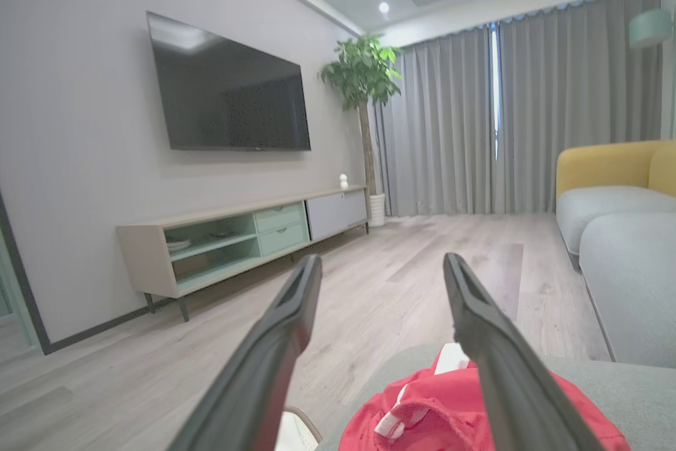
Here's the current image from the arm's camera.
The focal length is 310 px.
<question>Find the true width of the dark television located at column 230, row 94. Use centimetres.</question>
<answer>73.4 cm.</answer>
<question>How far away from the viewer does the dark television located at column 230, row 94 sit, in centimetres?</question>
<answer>200.3 cm.</answer>
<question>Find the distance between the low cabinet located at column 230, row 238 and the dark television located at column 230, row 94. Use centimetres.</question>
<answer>97.9 cm.</answer>
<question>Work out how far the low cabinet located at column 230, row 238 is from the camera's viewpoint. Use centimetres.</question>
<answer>183.0 cm.</answer>
